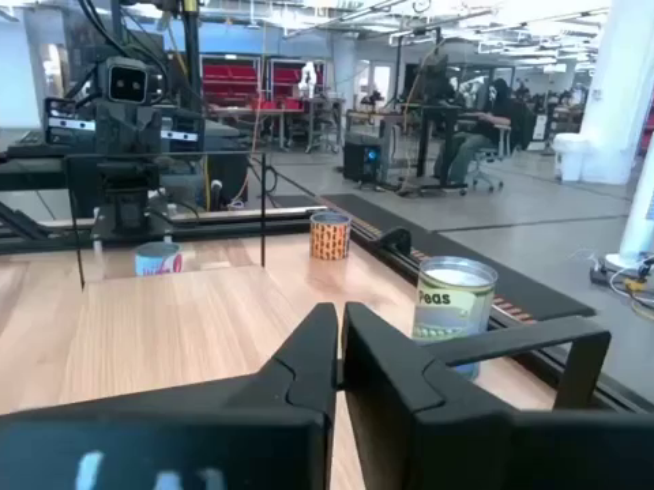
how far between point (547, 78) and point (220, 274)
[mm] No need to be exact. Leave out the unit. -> 5623
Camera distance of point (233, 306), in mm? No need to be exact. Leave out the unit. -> 475
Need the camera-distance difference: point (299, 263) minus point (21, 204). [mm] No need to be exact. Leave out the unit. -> -313
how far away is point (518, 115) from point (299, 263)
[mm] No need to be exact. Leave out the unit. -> 5196
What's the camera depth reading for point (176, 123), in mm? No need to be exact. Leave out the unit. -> 588
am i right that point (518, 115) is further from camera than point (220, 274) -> Yes.
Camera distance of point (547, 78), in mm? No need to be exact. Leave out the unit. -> 5156
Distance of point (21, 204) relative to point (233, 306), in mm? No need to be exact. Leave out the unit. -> 819
